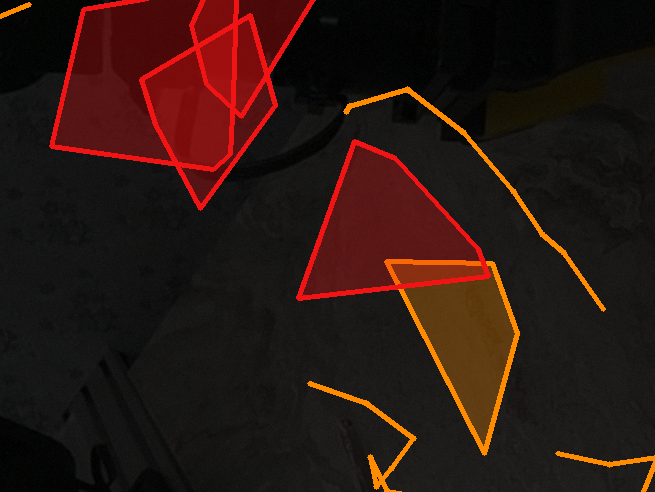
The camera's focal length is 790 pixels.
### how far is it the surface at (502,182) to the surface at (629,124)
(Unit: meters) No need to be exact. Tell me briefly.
approx 0.08 m

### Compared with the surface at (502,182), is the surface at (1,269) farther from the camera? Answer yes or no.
yes

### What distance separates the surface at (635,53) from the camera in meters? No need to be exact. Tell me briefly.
It's 0.24 m away.

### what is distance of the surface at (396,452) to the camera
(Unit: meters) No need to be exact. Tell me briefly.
It's 0.40 m away.

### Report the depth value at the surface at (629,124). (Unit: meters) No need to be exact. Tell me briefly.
It's roughly 0.40 m from the lens.

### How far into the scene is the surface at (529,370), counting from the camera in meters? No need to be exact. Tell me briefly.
Looks like 0.36 m.

